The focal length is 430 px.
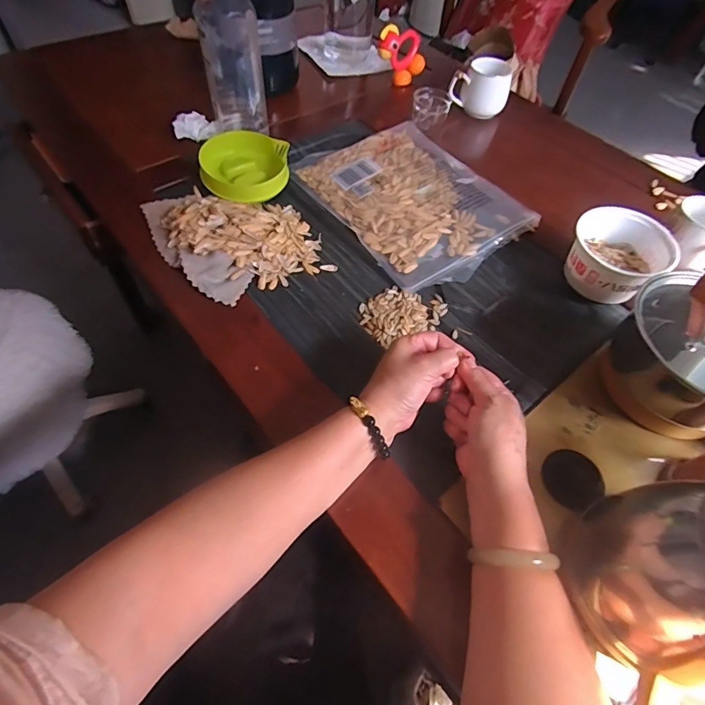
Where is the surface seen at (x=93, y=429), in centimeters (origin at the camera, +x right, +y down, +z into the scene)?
(-68.3, 20.4, 113.9)

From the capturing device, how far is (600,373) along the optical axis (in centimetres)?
48.8

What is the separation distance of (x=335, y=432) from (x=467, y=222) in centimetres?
40.1

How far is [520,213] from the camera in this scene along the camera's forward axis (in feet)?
2.044

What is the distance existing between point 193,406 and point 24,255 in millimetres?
946

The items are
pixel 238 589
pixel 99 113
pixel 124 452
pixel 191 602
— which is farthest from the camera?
pixel 124 452

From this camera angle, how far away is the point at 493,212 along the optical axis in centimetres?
62.1

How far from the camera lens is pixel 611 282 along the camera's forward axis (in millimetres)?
513

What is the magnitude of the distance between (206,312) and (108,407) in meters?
0.820

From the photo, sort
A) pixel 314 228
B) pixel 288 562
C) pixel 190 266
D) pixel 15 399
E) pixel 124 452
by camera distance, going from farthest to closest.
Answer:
1. pixel 124 452
2. pixel 15 399
3. pixel 314 228
4. pixel 190 266
5. pixel 288 562

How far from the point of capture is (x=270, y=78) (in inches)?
30.49

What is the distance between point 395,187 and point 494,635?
0.548 metres

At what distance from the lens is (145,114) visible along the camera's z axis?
937mm

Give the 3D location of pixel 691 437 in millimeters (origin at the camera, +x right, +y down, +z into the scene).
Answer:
(343, 86, 438)

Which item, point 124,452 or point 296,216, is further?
point 124,452

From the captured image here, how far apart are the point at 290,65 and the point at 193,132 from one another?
252 mm

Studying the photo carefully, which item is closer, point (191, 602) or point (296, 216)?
point (191, 602)

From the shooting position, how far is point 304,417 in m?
0.440

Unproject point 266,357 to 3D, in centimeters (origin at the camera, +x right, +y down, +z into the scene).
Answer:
(-9.3, 0.6, 46.8)

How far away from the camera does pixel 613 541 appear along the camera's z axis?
33.8 cm

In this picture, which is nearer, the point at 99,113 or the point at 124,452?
the point at 99,113

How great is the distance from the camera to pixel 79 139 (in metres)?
0.881

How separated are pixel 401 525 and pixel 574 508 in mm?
165
